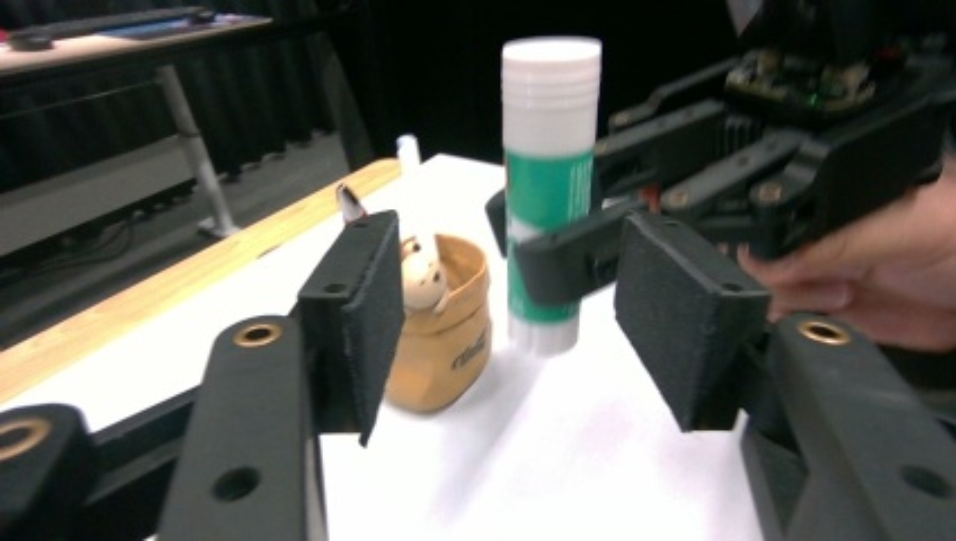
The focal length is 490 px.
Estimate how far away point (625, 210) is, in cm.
13.7
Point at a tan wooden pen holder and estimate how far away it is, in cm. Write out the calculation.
Location: (443, 355)
Endpoints: (426, 412), (473, 245)
Size in pixels = √((473 - 426)² + (412 - 245)²) = 173 px
Actual size ≈ 10.2 cm
Distance = focal length × actual size / size in pixels = 490 × 10.2 / 173 = 28.9 cm
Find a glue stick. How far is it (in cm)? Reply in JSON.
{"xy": [549, 61], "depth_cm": 12.4}
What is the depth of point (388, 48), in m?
1.361
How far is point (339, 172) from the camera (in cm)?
227.9
